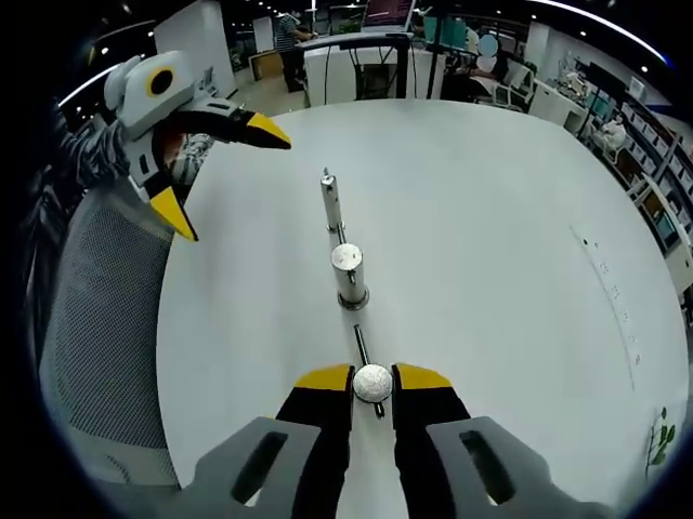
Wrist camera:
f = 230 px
> Looking at this photo, would you say the point at (224, 160) is nearer to the camera than the point at (391, 287)?
no
> Looking at this photo, would you say the point at (201, 406) is nearer to the camera than the point at (230, 188)?
yes
> Looking at this photo, would you say the point at (436, 355) is nearer to the camera than the point at (214, 222)?
yes
> I need to know: is the point at (283, 337) over 30 cm from the camera?
no
> What is the true 3D distance from the point at (201, 406) to the point at (230, 188), in cm? No need to be exact. Tell me briefly.
28 cm or so.
> From the point at (283, 337), how far is the point at (224, 160), in cm? No need to be exact. Tell me briefly.
My estimate is 34 cm.
> Distance of the point at (391, 287) relative to the point at (214, 222), in cm? No need to be exact. Tell me briefly.
Close to 23 cm.
